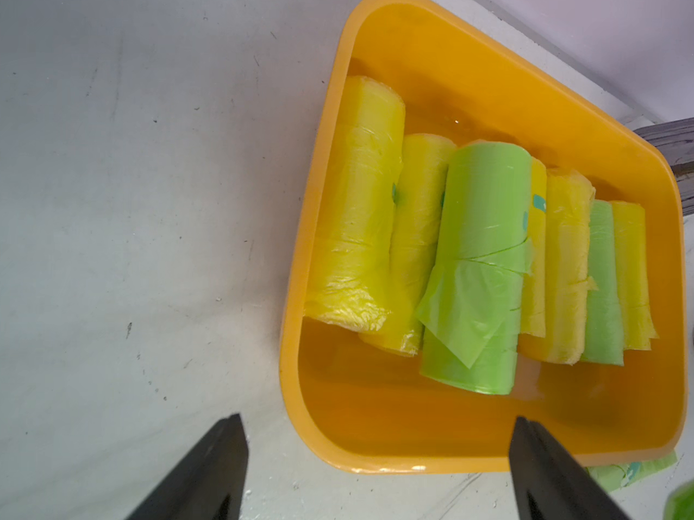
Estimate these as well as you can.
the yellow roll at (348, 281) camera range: 19.1 centimeters
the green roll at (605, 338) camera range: 29.8 centimeters
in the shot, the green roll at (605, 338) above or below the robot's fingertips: Above
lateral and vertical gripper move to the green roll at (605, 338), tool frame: Right: 17.3 centimeters, down: 11.7 centimeters
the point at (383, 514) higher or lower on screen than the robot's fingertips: Lower
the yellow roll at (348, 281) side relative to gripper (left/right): Left
